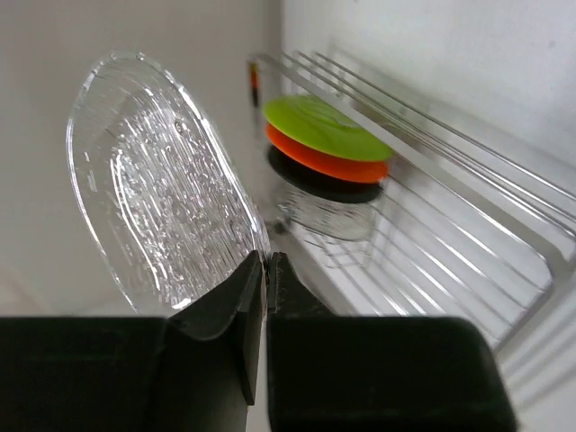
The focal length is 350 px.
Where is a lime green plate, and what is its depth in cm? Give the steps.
Location: (302, 117)
Opposite edges: (274, 100), (375, 160)
Span in the image = √((375 − 274)² + (160 − 100)²) = 117 px
Actual span ≈ 12.2 cm
Depth = focal length × actual span ÷ span in the image = 350 × 12.2 ÷ 117 = 36.5 cm
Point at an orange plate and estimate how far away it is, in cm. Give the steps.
Location: (355, 171)
Opposite edges: (270, 140), (382, 177)
Span in the image = √((382 − 270)² + (177 − 140)²) = 118 px
Actual span ≈ 12.6 cm
Depth = focal length × actual span ÷ span in the image = 350 × 12.6 ÷ 118 = 37.4 cm
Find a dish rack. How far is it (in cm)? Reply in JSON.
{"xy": [471, 240], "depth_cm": 37.2}
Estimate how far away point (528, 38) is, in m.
0.258
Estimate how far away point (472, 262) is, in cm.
38.1
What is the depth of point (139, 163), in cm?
18.3
